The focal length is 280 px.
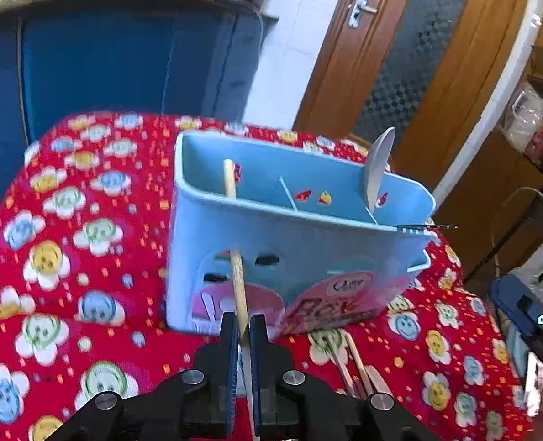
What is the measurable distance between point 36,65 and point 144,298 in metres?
0.50

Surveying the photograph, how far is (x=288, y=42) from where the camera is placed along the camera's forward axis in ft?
4.09

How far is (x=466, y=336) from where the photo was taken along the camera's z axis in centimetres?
24.4

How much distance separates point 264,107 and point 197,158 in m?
1.47

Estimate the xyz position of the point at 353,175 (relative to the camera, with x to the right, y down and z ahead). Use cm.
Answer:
(5.6, -3.1, 18.8)

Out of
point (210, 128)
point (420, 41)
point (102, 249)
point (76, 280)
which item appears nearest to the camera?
point (76, 280)

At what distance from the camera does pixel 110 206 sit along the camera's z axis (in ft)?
0.74

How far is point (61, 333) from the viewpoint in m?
0.13

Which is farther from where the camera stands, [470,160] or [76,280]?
[470,160]

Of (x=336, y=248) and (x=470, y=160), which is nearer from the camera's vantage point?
(x=336, y=248)

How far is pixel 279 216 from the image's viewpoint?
0.12 m

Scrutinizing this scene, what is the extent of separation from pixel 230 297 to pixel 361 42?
1.41 meters

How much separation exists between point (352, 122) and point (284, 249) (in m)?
1.41

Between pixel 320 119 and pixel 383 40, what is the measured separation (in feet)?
1.82

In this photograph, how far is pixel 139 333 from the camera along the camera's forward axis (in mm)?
157

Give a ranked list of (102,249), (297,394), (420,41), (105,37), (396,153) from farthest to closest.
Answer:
(396,153) → (420,41) → (105,37) → (102,249) → (297,394)

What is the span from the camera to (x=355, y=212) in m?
0.20

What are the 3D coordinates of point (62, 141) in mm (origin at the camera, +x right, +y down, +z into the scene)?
(-256, -108, 272)

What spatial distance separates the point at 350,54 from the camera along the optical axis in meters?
1.17

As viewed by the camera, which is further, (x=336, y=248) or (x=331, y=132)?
(x=331, y=132)

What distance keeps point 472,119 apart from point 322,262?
4.989 ft

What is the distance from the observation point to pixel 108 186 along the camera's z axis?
0.24 m

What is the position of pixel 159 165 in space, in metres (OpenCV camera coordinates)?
(-0.123, -0.063, 0.292)
